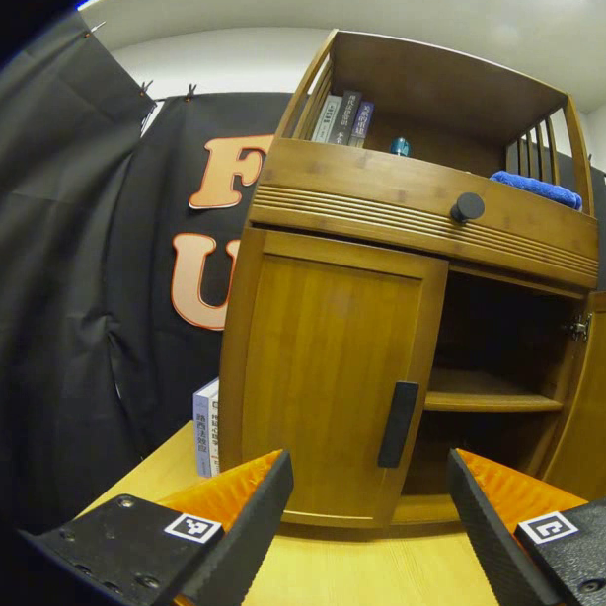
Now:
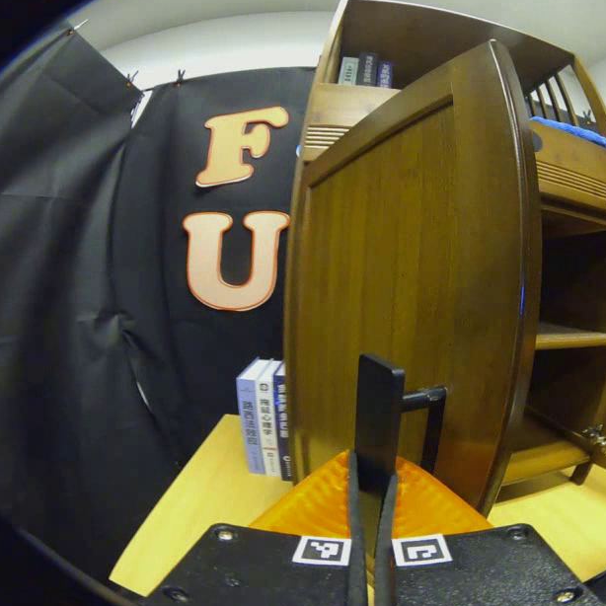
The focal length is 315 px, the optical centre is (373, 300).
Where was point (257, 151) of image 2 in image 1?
[247, 179]
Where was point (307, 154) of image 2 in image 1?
[252, 214]
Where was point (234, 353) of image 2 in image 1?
[204, 367]
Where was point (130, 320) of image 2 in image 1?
[116, 322]
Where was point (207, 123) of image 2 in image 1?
[207, 145]
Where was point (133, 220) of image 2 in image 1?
[130, 231]
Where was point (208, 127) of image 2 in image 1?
[207, 149]
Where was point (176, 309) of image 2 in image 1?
[158, 318]
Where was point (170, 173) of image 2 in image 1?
[169, 188]
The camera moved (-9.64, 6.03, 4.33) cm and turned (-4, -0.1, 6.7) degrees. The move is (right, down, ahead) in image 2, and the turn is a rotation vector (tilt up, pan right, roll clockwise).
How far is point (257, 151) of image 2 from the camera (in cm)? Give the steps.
Same point in image 1: (247, 179)
Lens distortion: too large to triangulate
Estimated depth ~ 80.2 cm
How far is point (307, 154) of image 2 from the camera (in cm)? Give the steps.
Same point in image 1: (252, 214)
Lens distortion: too large to triangulate
Estimated depth ~ 33.0 cm
